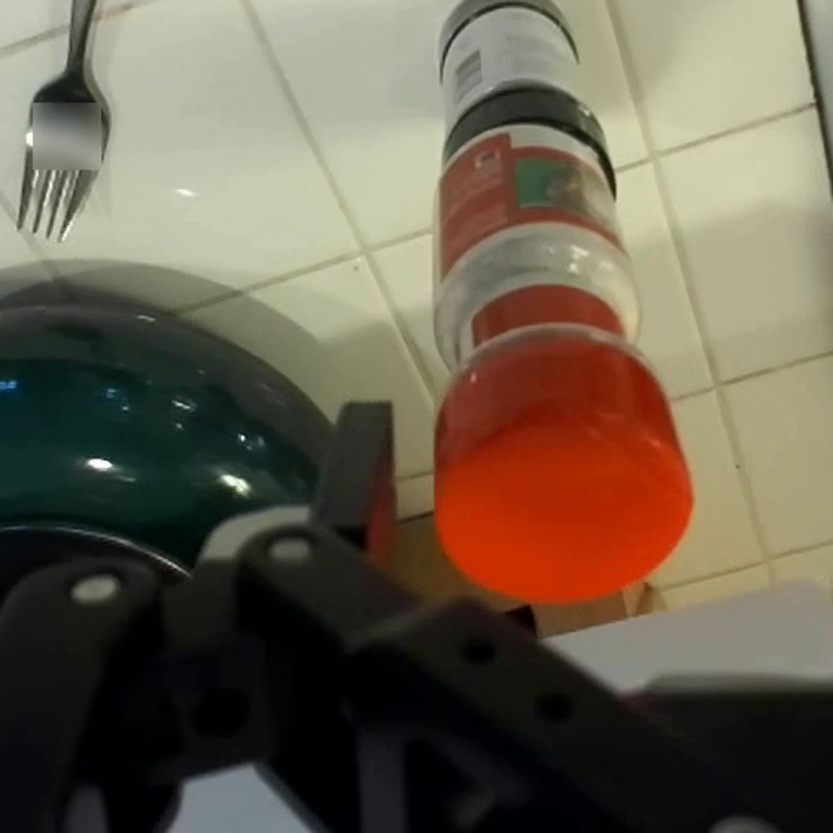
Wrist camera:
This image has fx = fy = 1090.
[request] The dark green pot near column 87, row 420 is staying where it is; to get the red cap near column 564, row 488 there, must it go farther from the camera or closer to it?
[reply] Farther.
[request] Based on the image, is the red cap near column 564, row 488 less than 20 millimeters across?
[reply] No.
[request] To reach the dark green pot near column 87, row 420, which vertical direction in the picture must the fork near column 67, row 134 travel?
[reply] Down.
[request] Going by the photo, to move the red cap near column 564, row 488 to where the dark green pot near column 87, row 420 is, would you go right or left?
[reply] Left.
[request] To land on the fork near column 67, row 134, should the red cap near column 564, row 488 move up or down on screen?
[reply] Up.
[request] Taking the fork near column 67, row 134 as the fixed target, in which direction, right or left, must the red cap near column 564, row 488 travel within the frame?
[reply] Left.
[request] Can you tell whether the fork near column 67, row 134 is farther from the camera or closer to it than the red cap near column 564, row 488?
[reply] Farther.
